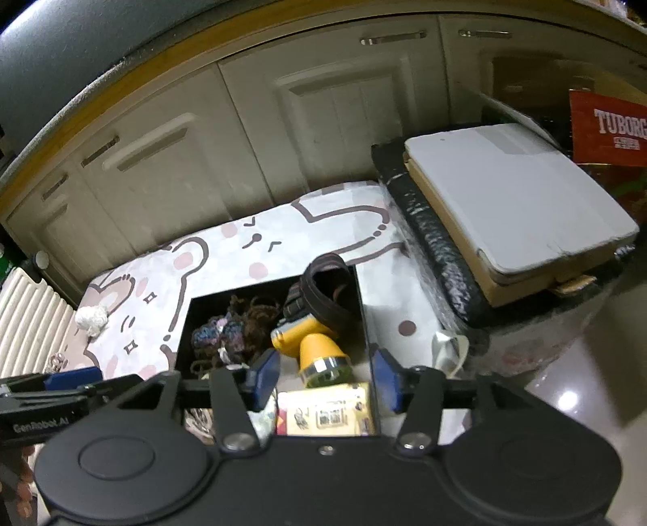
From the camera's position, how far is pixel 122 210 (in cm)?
49.8

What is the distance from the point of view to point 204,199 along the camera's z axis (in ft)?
1.697

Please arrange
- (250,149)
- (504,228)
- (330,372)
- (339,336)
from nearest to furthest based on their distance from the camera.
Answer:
(504,228)
(330,372)
(339,336)
(250,149)

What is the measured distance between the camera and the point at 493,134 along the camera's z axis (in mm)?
320

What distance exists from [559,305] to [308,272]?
23.9 cm

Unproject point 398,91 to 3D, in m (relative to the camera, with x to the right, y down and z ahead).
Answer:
(0.110, -0.304, 0.406)

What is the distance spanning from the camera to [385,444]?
56 millimetres

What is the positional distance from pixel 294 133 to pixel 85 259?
0.589 metres

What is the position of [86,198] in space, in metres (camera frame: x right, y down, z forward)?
(-0.504, -0.171, 0.457)

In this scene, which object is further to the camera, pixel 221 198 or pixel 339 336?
pixel 221 198

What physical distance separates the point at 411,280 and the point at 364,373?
129 mm

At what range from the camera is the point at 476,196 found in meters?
0.252

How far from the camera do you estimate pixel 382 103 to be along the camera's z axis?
422 millimetres

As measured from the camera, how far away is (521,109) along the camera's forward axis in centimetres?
40.6

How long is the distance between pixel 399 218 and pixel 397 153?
0.121 metres

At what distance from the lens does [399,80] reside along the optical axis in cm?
39.2

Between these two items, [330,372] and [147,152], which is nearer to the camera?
[330,372]

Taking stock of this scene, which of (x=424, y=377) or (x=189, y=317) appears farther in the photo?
(x=189, y=317)

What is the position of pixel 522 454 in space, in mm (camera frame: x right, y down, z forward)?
(40, 35, 45)

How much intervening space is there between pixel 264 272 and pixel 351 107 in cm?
29.3

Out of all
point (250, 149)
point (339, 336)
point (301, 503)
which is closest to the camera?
point (301, 503)

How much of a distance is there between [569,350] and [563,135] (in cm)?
39.9

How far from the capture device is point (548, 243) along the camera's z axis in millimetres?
194
